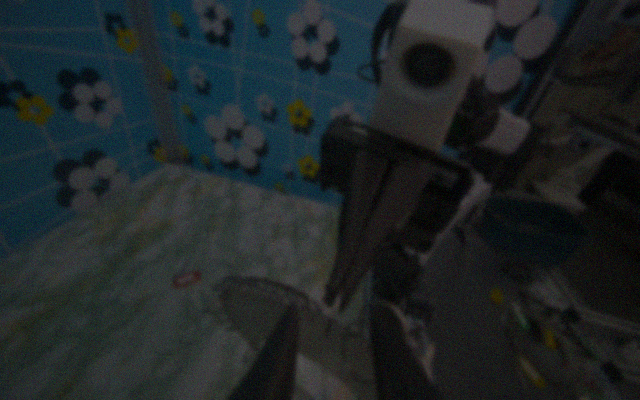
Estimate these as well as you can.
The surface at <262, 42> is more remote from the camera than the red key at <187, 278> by 0.130 m.
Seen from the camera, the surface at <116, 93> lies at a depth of 0.589 m.
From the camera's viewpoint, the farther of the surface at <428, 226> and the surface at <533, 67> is the surface at <533, 67>.
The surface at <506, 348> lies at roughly 0.463 m from the camera.
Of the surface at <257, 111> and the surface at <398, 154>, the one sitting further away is the surface at <257, 111>.
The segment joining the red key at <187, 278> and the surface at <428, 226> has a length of 0.499 m.
